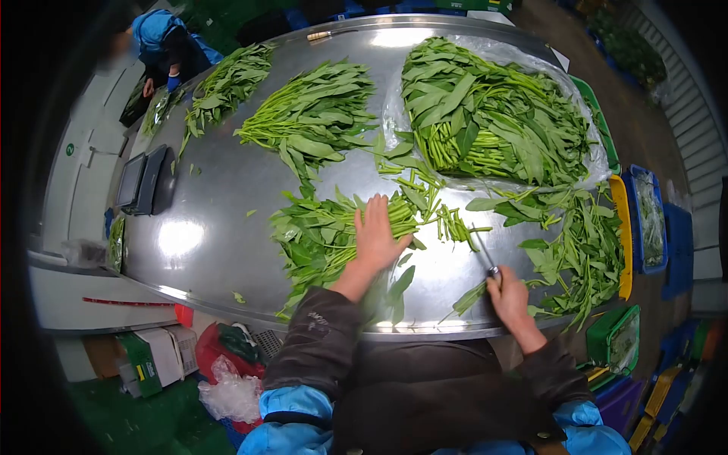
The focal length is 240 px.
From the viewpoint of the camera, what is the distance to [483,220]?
513 mm

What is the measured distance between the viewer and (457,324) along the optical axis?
48.8 cm

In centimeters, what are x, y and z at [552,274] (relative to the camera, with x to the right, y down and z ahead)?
(43.1, 11.3, 47.8)

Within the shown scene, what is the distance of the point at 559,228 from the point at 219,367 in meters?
1.416

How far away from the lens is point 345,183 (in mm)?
562

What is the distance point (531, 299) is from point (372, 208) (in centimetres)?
45.5

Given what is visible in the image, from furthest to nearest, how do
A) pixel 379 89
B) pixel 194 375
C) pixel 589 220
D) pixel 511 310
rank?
pixel 194 375 > pixel 379 89 > pixel 589 220 > pixel 511 310

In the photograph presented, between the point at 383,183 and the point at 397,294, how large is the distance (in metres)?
0.260

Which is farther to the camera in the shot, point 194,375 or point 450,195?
point 194,375

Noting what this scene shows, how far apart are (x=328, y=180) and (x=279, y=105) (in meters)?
0.302

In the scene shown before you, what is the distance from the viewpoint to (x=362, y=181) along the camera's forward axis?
0.561 metres

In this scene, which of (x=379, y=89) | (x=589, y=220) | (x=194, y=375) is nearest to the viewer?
(x=589, y=220)

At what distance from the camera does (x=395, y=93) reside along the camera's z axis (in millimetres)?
550

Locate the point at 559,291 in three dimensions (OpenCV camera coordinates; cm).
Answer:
(47.1, 16.6, 47.8)

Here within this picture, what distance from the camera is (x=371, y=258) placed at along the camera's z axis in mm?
420

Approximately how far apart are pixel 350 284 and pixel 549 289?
49.9cm

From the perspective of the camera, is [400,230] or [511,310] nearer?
[511,310]

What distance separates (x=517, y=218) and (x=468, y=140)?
0.227 m

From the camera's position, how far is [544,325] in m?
0.447

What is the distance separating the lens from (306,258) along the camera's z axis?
0.492 metres

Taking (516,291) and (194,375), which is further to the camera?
(194,375)

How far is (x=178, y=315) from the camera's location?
3.786ft

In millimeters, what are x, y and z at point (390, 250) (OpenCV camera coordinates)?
(12, 37, 428)
